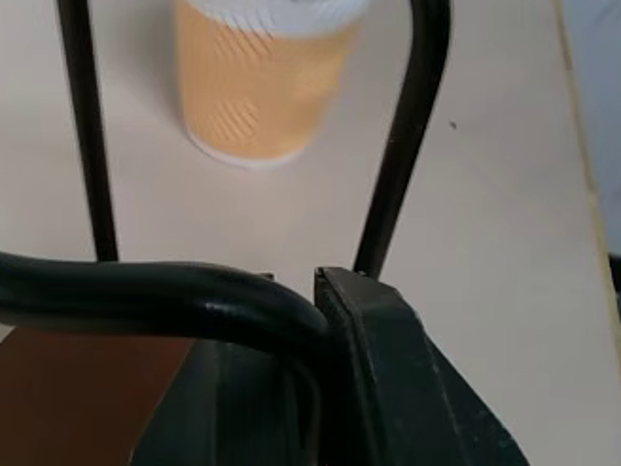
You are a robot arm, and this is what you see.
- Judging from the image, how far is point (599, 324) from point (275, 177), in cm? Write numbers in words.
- thirteen centimetres
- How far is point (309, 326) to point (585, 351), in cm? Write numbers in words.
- twenty-two centimetres
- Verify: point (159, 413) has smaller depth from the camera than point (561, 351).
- yes
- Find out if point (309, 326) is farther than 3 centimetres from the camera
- yes
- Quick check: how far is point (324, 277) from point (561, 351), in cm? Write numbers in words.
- twenty centimetres
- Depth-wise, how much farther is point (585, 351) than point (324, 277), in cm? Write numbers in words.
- eighteen centimetres
